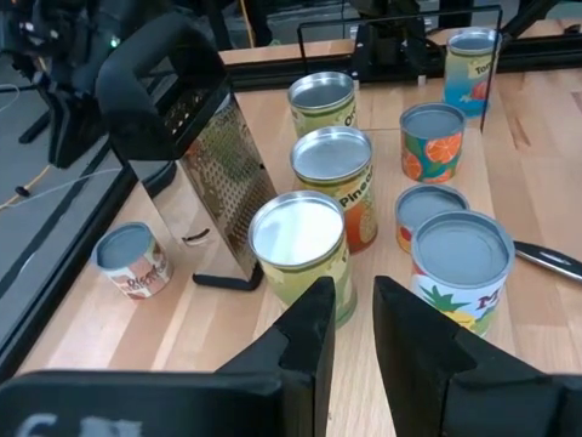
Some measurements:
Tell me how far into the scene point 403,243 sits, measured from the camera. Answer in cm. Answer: approximately 35.5 centimeters
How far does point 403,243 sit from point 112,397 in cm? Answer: approximately 34.0 centimeters
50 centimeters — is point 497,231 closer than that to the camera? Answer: yes
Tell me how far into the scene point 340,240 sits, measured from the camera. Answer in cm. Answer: approximately 26.1 centimeters
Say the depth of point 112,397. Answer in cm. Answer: approximately 3.7 centimeters
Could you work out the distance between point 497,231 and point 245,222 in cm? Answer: approximately 24.1 centimeters
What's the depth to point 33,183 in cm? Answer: approximately 224.9 centimeters
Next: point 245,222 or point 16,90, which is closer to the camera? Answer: point 245,222
